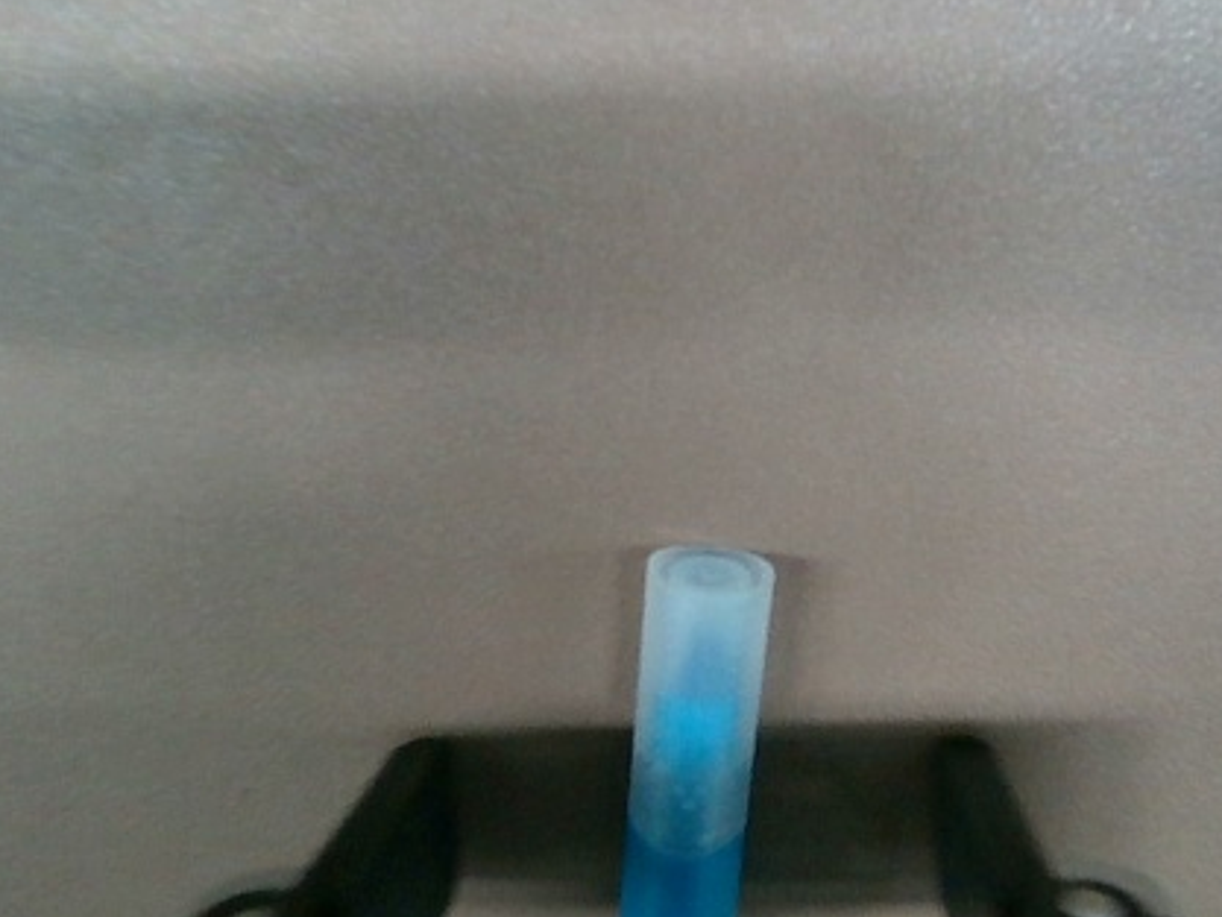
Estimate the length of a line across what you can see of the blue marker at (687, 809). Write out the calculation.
Actual size ≈ 1.4 cm
Opposite edges: (628, 804), (745, 814)
Size in pixels = √((745 - 628)² + (814 - 804)²) = 117 px
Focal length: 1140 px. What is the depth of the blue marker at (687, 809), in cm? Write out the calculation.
Distance from the camera = focal length · actual size / size in pixels = 1140 · 1.4 / 117 = 13.6 cm
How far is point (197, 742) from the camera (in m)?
0.150
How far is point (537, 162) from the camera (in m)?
0.130
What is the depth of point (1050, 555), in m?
0.141
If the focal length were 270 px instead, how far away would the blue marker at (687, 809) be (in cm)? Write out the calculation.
Distance from the camera = focal length · actual size / size in pixels = 270 · 1.4 / 117 = 3.2 cm
